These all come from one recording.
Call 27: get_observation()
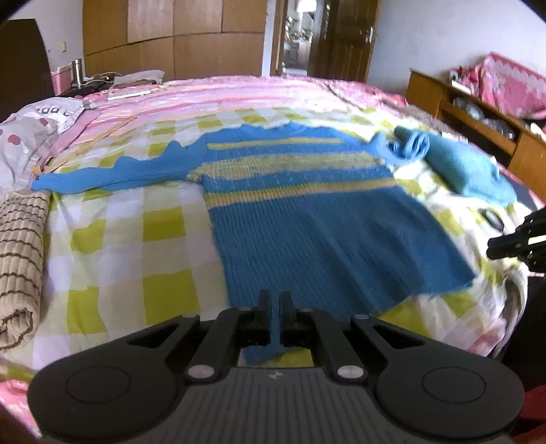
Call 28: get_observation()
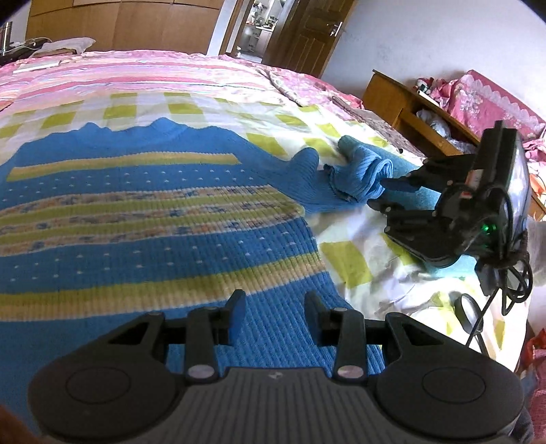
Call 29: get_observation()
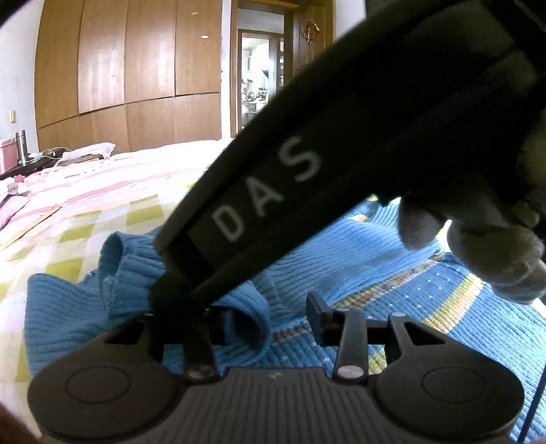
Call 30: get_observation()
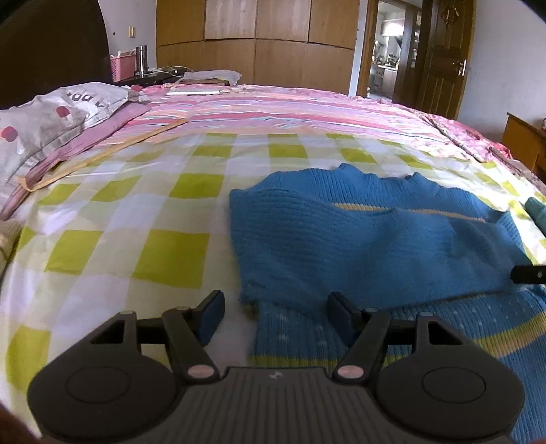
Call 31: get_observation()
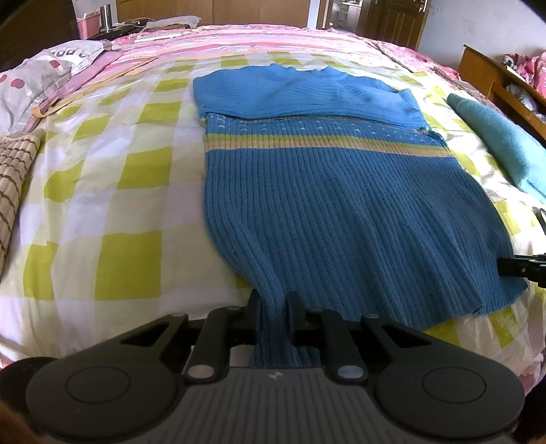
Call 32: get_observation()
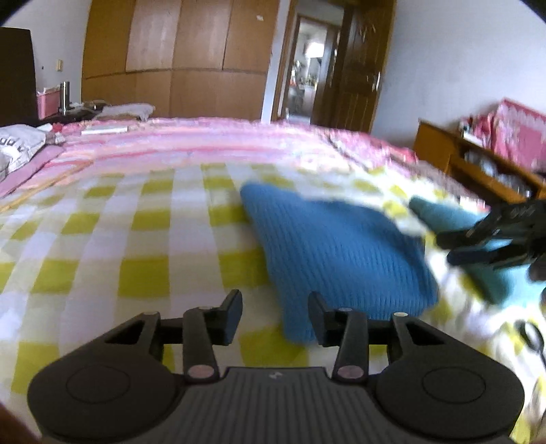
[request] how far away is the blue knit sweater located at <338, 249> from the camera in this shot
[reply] The depth is 23.6 cm.
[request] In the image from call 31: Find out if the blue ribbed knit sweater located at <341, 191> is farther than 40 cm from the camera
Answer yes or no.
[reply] no
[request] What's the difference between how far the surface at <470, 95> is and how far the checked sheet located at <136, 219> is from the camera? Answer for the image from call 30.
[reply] Roughly 126.1 cm.
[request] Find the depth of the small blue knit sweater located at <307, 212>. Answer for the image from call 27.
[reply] It's 32.5 cm away.
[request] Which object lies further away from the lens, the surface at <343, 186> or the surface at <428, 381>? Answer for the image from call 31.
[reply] The surface at <343, 186> is further away.
